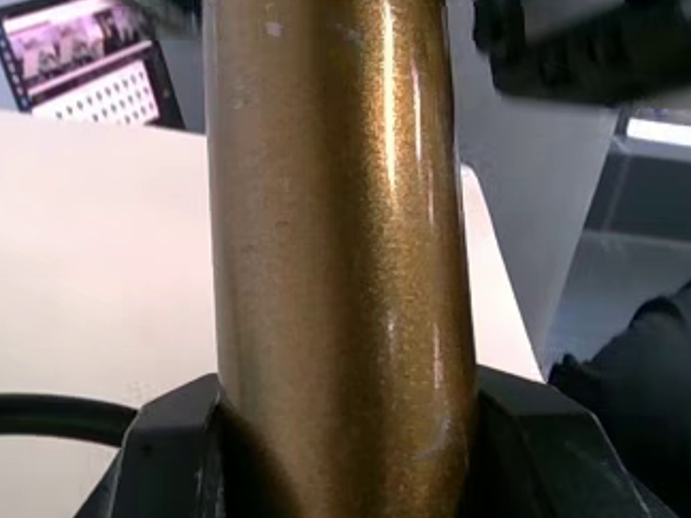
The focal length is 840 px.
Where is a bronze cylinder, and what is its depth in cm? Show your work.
Pixel: (335, 186)
Edge pixels: (220, 349), (471, 337)
Span in pixels = sqrt((471 - 220)^2 + (349 - 337)^2) = 251 px
Actual span: about 2.4 cm
Depth = focal length * actual span / span in pixels = 840 * 2.4 / 251 = 8.0 cm
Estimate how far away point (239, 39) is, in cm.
8.3
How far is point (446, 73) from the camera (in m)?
0.086
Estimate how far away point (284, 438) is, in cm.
7.4
